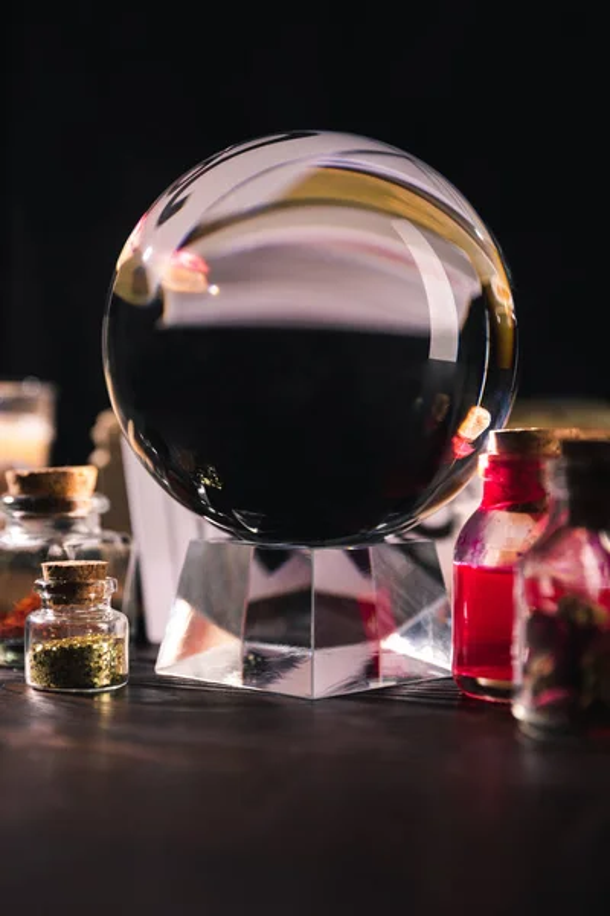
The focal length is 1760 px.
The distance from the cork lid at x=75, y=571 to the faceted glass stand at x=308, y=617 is 6.6 cm.
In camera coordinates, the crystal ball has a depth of 44.2 cm.
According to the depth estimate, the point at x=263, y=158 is 46.1 cm from the camera.
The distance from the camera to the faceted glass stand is 45.7 cm.
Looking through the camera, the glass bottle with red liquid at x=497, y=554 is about 45.7 cm away.
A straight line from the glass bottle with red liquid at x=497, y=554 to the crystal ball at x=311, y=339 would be 7.5 cm long.
